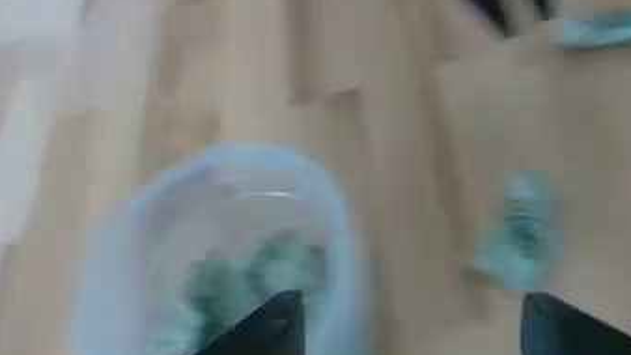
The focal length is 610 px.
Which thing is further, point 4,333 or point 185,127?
point 185,127

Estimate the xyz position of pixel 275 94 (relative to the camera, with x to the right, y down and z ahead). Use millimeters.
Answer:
(-23, -50, 375)

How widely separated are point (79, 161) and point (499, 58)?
0.27 m

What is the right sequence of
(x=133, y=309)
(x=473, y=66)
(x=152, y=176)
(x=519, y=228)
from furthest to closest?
(x=152, y=176), (x=473, y=66), (x=519, y=228), (x=133, y=309)

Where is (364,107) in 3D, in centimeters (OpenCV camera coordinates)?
(2.9, -3.9, 34.3)

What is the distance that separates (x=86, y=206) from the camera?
0.38 m

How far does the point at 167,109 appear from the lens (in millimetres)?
402

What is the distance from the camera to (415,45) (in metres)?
0.36

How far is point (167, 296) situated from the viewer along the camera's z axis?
0.25 m

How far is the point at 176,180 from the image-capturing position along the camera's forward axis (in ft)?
0.79

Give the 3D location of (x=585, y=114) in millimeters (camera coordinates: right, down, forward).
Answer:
(133, -31, 291)

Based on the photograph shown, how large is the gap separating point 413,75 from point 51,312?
9.47 inches

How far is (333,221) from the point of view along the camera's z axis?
0.21m

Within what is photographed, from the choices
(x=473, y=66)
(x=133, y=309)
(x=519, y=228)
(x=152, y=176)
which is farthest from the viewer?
(x=152, y=176)

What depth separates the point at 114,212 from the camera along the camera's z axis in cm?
36.6

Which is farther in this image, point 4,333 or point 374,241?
point 4,333

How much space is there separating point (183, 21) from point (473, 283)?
296 millimetres

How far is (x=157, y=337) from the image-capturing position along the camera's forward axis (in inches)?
9.49

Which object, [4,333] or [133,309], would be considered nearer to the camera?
[133,309]

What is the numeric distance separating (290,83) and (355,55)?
1.70 inches

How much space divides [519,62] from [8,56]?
399 mm

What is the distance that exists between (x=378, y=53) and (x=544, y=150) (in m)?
0.12

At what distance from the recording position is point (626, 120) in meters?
0.28
